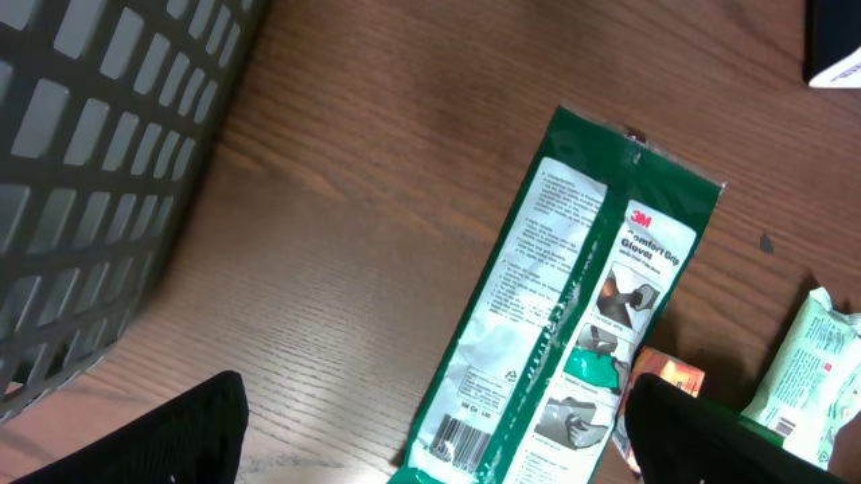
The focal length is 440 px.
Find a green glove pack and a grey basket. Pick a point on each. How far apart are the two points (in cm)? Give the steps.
Green glove pack: pixel (611, 209), depth ~ 31.2 cm
Grey basket: pixel (121, 66), depth ~ 16.8 cm
Difference across the image ~ 25.2 cm
Depth difference = 31.2 - 16.8 = 14.4 cm
Straight-line distance = sqrt(difference across the image**2 + depth difference**2) = sqrt(25.2**2 + 14.4**2) = 29.0 cm
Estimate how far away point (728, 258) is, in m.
0.33
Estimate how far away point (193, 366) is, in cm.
30.9
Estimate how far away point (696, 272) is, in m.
0.33
